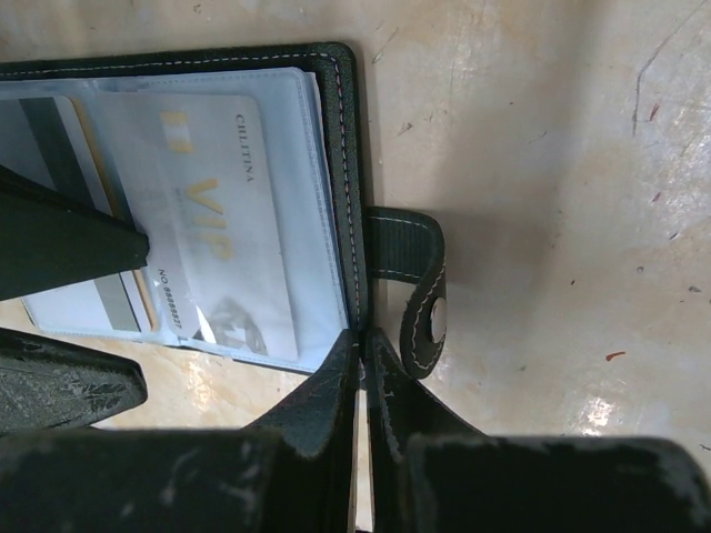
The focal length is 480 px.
How big is the depth gap between the point at (x=233, y=176) and the point at (x=371, y=34)? Give it in millimeters.
Answer: About 23 millimeters.
How big is the depth gap between the point at (x=298, y=56) and the point at (x=670, y=67)? Give it in millimeters.
Answer: About 23 millimeters.
What's the depth of the point at (x=546, y=139) in this frame? Give it in millimeters.
Answer: About 106 millimeters.
What depth would a depth sensor at the camera report for the point at (x=487, y=49)? Give it in millimeters.
Answer: About 103 millimeters.
